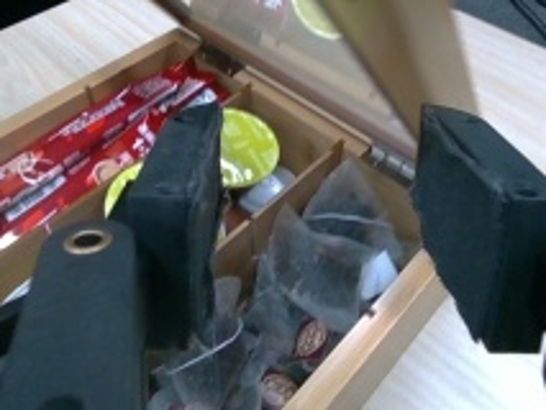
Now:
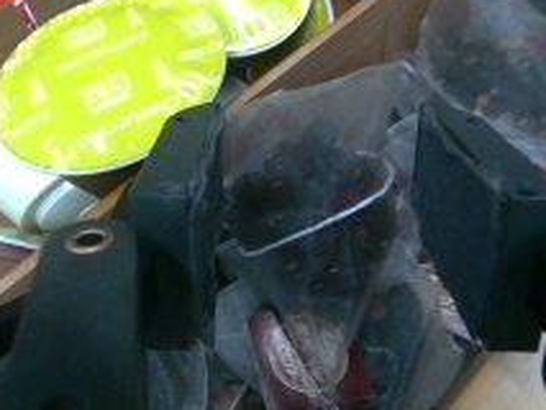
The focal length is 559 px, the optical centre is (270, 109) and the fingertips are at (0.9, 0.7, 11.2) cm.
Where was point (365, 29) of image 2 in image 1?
[241, 241]
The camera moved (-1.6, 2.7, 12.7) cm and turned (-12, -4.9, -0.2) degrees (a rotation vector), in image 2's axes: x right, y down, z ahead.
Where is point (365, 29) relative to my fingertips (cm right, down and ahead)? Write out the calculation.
Same point in image 1: (241, 241)
Lens distortion: small
Without the rotation = (241, 241) rotated by (12, 4.9, 0.2) degrees = (289, 121)
Shift in y = 121 - 29 = 92 px
Pixels from centre = 121 - 109 = 12 px
Depth = (focal length * move down - pixels from centre * move ahead) / shift = (559 * 2.7 - 12 * 12.7) / 92 = (1509.3 - 152.4) / 92 = 1356.9 / 92 = 14.7 cm
Right of the camera = (x - centre x) * depth / focal length = (365 - 270) * 14.7 / 559 = 2.5 cm
Down from the camera = (y - centre y) * depth / focal length = (29 - 109) * 14.7 / 559 = -2.1 cm
Offset = (right, down, depth) - fingertips = (2.5, -2.1, 14.7) - (0.9, 0.7, 11.2) = (1.6, -2.8, 3.5) cm
Between the fingers? no
